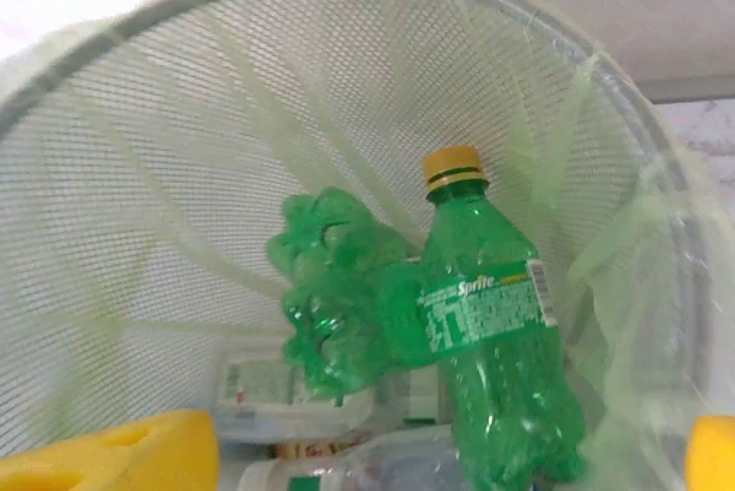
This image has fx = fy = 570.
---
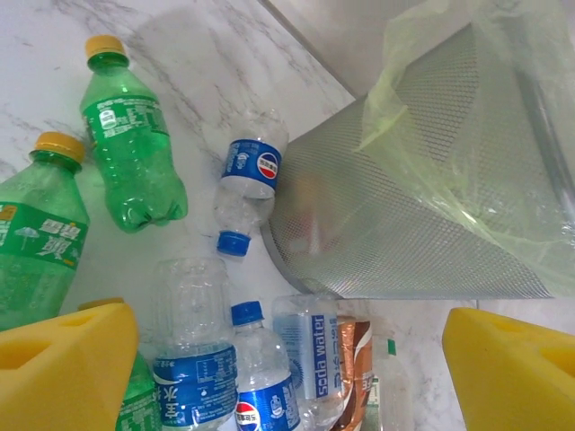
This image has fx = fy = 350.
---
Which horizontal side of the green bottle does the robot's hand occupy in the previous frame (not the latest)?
left

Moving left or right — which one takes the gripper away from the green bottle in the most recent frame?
right

